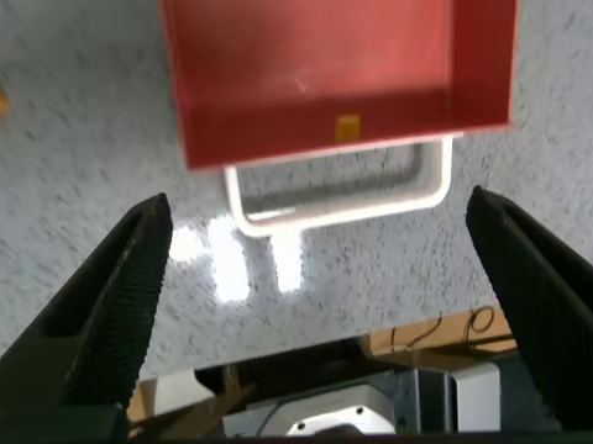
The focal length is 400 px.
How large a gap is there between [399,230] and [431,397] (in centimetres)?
21.8

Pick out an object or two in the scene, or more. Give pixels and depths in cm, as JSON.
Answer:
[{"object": "handle", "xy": [347, 213], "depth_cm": 26.8}]

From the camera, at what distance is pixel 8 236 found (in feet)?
0.793

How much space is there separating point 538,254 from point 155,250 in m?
0.092

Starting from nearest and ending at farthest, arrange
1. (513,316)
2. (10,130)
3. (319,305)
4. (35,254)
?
(513,316) < (10,130) < (35,254) < (319,305)

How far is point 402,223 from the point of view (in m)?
0.313

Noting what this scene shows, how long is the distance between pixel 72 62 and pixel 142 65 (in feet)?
0.128

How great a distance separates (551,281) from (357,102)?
0.213 m

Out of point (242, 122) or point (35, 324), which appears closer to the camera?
point (35, 324)

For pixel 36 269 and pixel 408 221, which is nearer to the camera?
pixel 36 269

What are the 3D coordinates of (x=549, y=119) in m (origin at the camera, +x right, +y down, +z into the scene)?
(0.203, -0.083, 0.322)

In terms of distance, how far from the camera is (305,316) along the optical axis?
0.313 meters

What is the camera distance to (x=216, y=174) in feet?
0.871

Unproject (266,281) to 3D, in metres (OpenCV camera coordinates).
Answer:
(-0.023, 0.044, 0.296)

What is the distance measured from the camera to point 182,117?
8.26 inches

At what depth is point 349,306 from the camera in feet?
1.052

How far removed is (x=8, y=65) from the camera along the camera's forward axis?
21.9 centimetres

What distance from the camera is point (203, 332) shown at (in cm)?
29.3
